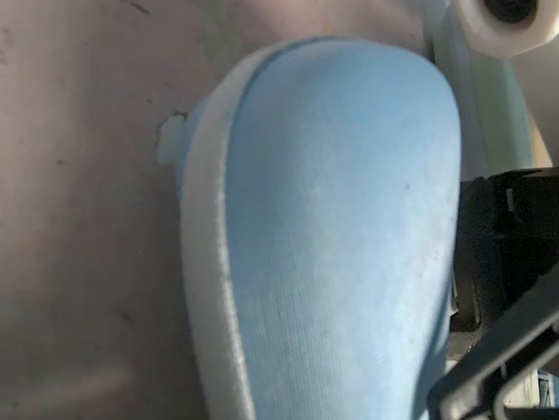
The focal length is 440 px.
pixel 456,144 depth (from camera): 3 inches
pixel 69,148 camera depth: 3 inches
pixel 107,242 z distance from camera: 3 inches
